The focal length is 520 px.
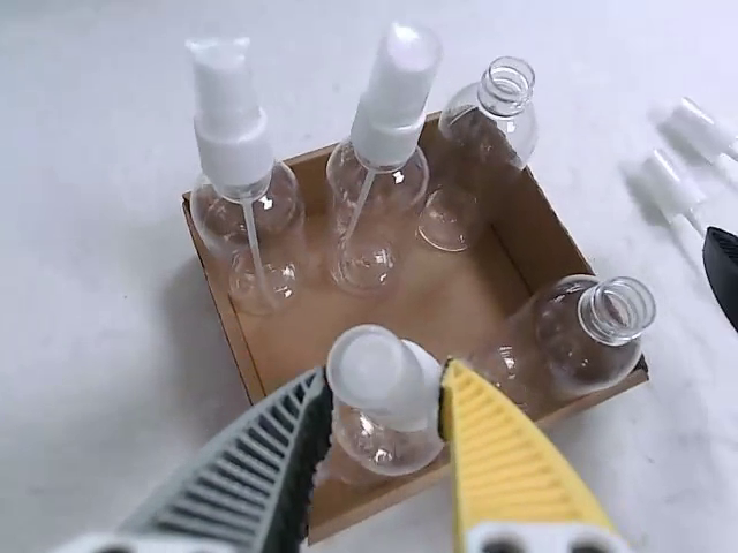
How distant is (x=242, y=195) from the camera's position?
178 millimetres

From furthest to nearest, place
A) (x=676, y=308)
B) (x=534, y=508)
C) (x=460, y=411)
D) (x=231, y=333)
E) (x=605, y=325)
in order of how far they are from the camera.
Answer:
1. (x=676, y=308)
2. (x=231, y=333)
3. (x=605, y=325)
4. (x=460, y=411)
5. (x=534, y=508)

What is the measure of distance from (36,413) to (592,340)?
24.0 cm

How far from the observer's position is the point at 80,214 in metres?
0.277

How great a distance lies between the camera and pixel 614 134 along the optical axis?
326mm

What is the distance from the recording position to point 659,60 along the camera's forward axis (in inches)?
13.87

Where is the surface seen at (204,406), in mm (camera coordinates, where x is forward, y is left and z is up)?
(247, 78, -60)

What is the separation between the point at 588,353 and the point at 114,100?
0.287 meters

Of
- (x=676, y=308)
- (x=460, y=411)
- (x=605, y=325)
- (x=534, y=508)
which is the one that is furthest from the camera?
(x=676, y=308)

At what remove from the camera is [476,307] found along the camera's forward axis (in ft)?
0.905

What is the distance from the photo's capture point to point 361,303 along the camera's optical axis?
0.886 ft

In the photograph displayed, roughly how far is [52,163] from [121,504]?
0.605 feet

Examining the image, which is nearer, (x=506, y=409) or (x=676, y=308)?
(x=506, y=409)

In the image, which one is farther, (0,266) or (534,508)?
(0,266)

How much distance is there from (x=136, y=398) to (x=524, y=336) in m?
0.178

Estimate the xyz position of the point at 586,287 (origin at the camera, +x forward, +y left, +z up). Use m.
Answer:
(0.172, -0.071, -0.003)

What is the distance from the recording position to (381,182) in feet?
0.619

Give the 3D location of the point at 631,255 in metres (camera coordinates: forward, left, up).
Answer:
(0.296, -0.149, 0.013)

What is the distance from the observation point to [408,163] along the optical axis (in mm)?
188

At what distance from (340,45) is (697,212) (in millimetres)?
241

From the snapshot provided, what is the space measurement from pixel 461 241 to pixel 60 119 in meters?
0.238

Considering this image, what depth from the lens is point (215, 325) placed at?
0.857 ft

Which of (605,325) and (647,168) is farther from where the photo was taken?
(647,168)
